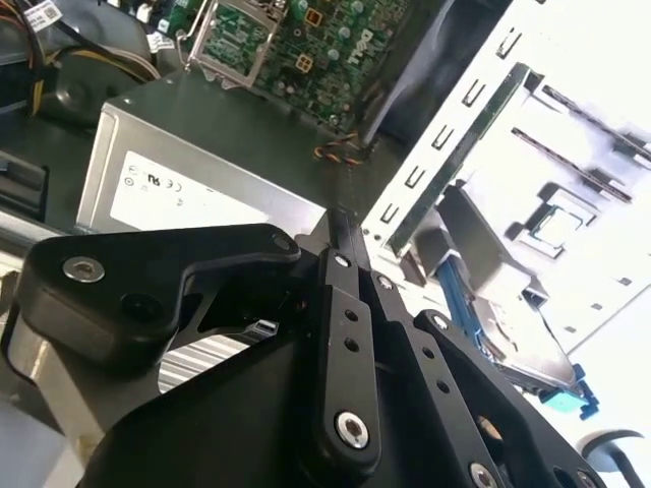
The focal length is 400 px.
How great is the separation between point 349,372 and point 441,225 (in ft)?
1.109

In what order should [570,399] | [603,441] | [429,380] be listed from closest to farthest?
1. [429,380]
2. [570,399]
3. [603,441]

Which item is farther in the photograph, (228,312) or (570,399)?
(570,399)

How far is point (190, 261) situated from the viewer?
87mm

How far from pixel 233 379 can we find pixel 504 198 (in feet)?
1.186

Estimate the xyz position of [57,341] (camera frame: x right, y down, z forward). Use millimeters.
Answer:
(-45, 16, 66)

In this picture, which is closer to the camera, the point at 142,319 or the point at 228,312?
the point at 142,319

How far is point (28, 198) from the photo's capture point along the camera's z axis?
0.217m

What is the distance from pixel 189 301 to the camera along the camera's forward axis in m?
0.091

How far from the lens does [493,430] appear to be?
0.289 feet

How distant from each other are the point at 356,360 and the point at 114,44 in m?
0.344

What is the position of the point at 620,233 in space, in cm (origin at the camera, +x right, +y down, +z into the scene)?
(30.0, -1.0, 40.3)

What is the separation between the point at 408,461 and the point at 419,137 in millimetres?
147

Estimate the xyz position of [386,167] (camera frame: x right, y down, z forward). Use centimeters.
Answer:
(3.4, -4.2, 22.2)

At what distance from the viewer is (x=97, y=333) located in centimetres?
6.4

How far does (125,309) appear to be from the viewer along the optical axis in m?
0.068

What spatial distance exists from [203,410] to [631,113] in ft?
1.371

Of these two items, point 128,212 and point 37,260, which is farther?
point 128,212

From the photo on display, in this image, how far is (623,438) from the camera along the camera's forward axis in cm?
191.2

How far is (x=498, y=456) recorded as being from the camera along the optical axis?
8.3cm

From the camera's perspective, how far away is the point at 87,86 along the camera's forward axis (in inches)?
13.05

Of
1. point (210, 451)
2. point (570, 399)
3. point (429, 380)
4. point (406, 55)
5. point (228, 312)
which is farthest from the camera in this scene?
point (570, 399)

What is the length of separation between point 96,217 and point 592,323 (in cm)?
51.6
